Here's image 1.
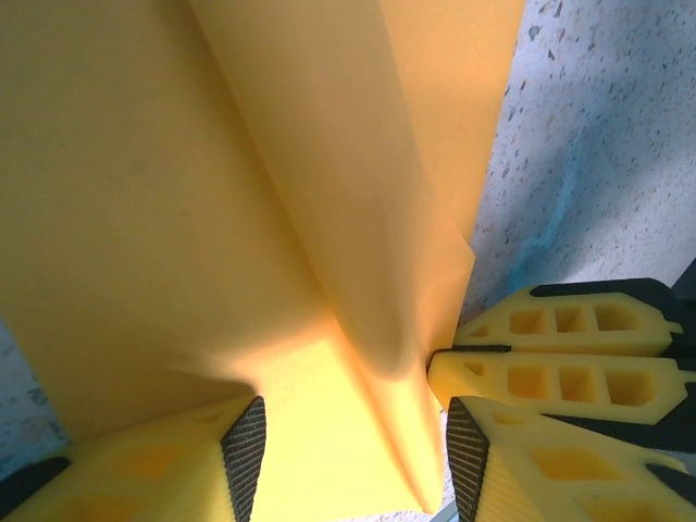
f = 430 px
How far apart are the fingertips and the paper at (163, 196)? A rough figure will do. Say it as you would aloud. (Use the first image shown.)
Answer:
sixty-one millimetres
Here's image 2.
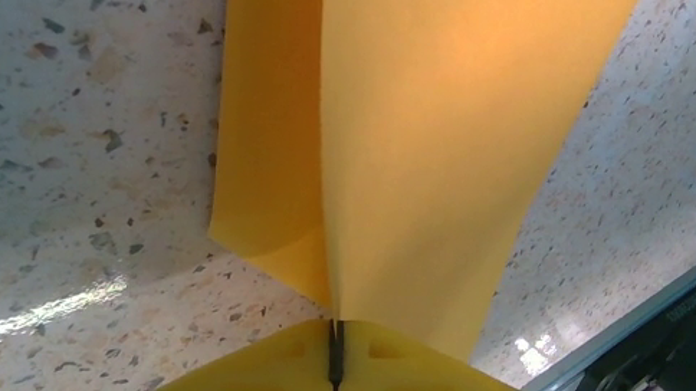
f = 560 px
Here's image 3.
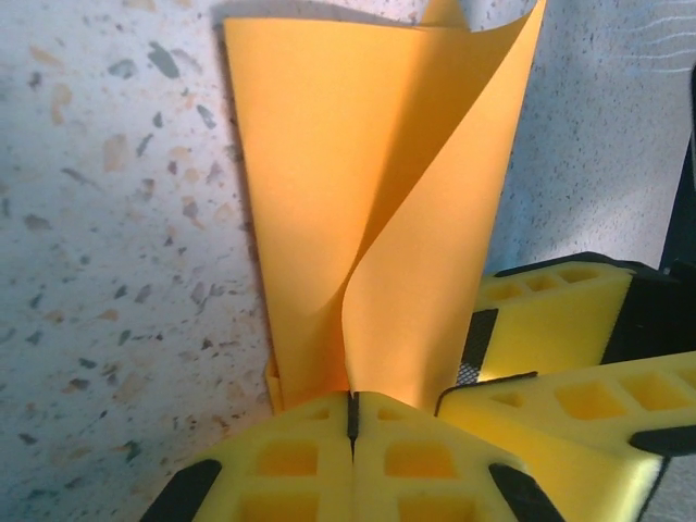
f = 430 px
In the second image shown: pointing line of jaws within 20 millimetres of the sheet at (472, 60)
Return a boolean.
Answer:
false
